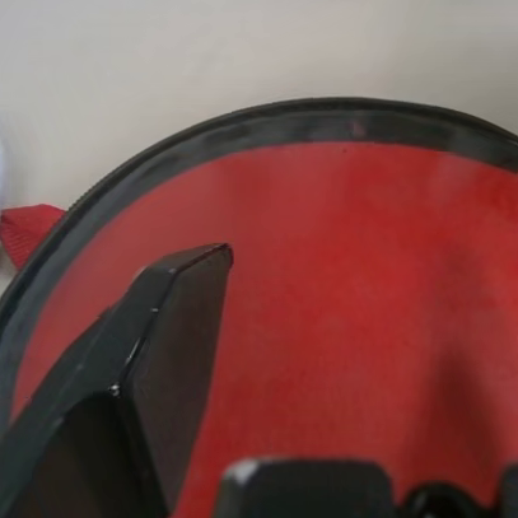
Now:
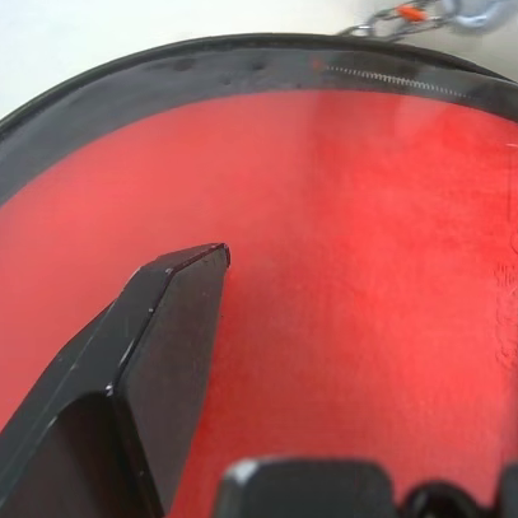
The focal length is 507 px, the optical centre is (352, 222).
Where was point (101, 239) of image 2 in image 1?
hidden
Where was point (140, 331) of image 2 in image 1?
on the gripper
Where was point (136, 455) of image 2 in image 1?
on the gripper
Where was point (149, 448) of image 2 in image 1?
on the gripper
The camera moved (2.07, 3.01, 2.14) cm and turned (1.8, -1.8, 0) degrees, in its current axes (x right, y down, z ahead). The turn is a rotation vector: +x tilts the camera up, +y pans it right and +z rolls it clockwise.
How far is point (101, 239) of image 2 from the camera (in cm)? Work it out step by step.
Same point in image 1: hidden, so can't triangulate
Estimated depth ≈ 11.1 cm
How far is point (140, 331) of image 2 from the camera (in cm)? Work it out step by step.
Same point in image 1: it moves with the camera, so can't triangulate
Estimated depth ≈ 6.4 cm
